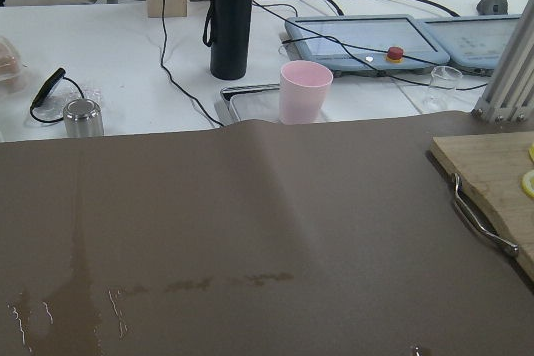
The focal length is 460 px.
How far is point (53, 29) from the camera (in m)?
1.027
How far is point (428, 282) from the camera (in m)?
0.434
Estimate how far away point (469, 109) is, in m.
0.838
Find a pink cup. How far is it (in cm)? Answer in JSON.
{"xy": [306, 79], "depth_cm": 68.2}
